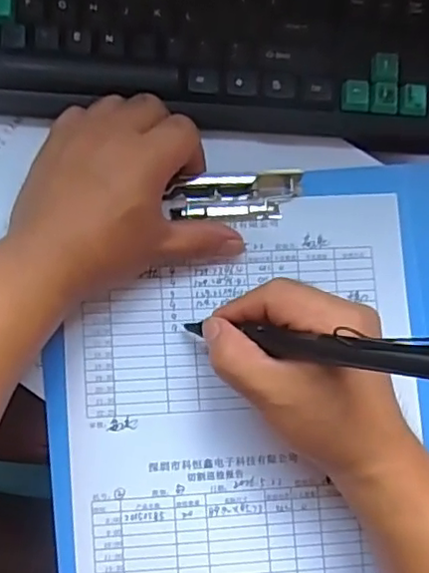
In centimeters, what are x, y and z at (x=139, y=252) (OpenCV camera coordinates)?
(-4.2, -1.7, 34.3)

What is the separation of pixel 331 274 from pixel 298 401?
115 millimetres

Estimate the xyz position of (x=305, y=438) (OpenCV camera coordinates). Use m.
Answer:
(0.045, 0.077, 0.298)

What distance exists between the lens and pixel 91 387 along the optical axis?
0.349 metres

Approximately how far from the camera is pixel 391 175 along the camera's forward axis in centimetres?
40.9

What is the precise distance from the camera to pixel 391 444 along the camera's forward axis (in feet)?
0.984

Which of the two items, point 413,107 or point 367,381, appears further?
point 413,107

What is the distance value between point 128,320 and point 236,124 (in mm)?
140

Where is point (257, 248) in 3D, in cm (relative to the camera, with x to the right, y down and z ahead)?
(2.6, -2.2, 38.6)

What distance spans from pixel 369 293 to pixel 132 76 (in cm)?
19.5

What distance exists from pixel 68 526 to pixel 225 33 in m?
0.310

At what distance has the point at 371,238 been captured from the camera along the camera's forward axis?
39.5 centimetres

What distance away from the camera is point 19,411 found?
33.6 centimetres

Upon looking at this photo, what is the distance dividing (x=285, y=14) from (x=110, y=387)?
254mm

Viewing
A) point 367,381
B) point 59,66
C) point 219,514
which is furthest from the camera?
point 59,66

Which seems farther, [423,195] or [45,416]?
[423,195]

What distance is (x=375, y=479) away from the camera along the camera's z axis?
11.63 inches

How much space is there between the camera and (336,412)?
29.6 cm

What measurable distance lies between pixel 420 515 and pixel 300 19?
303 mm

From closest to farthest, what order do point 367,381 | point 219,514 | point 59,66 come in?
point 367,381, point 219,514, point 59,66

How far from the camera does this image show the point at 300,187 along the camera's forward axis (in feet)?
1.303

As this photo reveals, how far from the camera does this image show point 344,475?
30.0 cm

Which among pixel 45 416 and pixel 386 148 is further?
pixel 386 148
